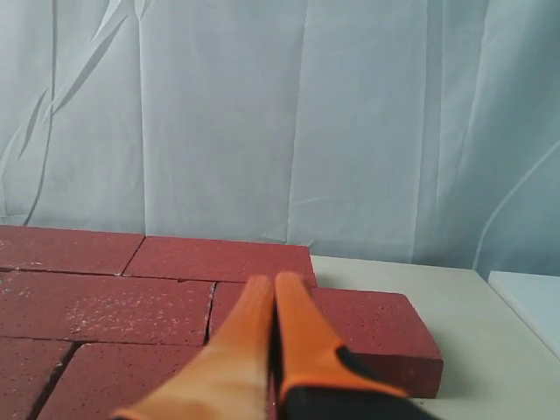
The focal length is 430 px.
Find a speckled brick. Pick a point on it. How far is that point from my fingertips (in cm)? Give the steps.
Where the fingertips would meet: pixel (277, 306), depth ≈ 12.0 cm
Speckled brick: pixel (162, 257), depth ≈ 56.8 cm
Forward = object depth − fingertip depth = 56.8 − 12.0 = 44.8 cm
Right of the fingertips ≈ -15.3 cm
Down from the fingertips ≈ 5.5 cm
Distance = √(forward² + right² + down²) = √(44.8² + (-15.3)² + 5.5²) = 47.7 cm
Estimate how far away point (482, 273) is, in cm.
75.5
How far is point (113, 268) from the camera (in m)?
0.531
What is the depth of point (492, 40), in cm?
65.6
